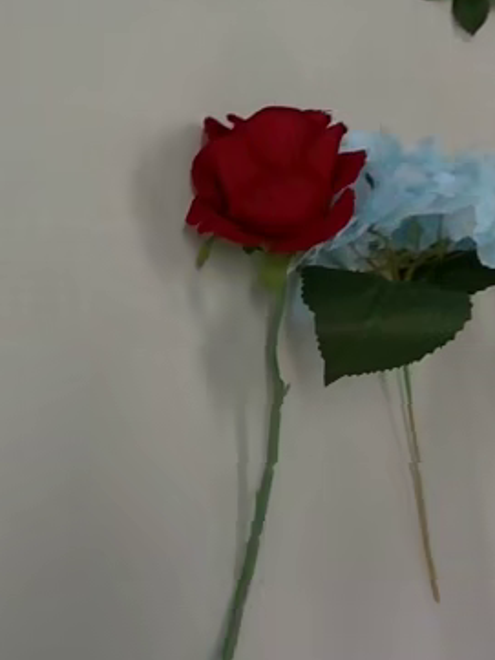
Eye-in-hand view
[INFO] d(the spot at pixel (221, 309), the hydrangea at (433, 192)): 12.6 cm
[INFO] 3D dist the spot at pixel (236, 357) to the spot at pixel (442, 529): 18.8 cm
[INFO] the spot at pixel (236, 357) camera range: 38.2 cm
[INFO] nearer of the spot at pixel (221, 309) and the spot at pixel (442, 529): The spot at pixel (221, 309)
